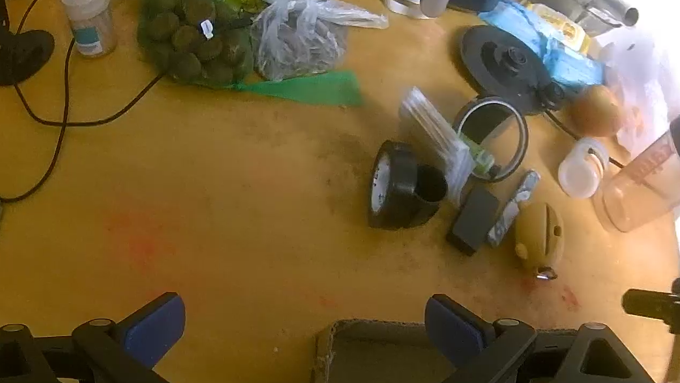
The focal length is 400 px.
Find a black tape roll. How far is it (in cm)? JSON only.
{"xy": [405, 191], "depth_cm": 29.1}
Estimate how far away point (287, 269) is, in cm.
31.8
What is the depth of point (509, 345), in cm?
8.0
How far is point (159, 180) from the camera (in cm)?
33.1
